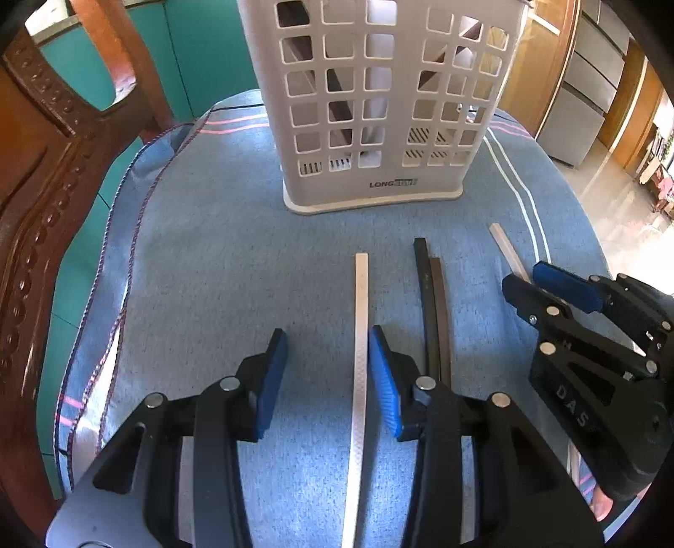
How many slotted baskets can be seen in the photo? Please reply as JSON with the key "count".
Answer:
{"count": 1}
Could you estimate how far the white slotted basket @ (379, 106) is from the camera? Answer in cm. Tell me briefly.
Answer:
10.6 centimetres, roughly.
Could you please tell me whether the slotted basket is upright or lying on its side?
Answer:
Upright
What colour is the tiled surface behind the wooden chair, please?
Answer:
Teal green
